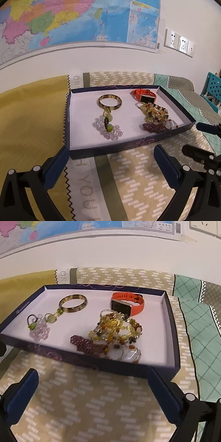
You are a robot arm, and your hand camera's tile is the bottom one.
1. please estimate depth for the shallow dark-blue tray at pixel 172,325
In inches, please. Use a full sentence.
From the lens, the shallow dark-blue tray at pixel 172,325 is about 7.6 inches away.
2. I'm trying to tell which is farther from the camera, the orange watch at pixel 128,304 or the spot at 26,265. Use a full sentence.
Of the orange watch at pixel 128,304 and the spot at 26,265, the more distant from the viewpoint is the spot at 26,265.
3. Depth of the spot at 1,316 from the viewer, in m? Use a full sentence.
Along the camera's viewing axis, the spot at 1,316 is 0.272 metres out.
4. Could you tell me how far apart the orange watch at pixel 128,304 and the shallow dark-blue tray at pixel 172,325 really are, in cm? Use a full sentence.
As the crow flies, the orange watch at pixel 128,304 to the shallow dark-blue tray at pixel 172,325 is 8.4 centimetres.
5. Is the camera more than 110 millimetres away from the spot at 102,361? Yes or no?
Yes
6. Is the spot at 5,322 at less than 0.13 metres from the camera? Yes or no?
No
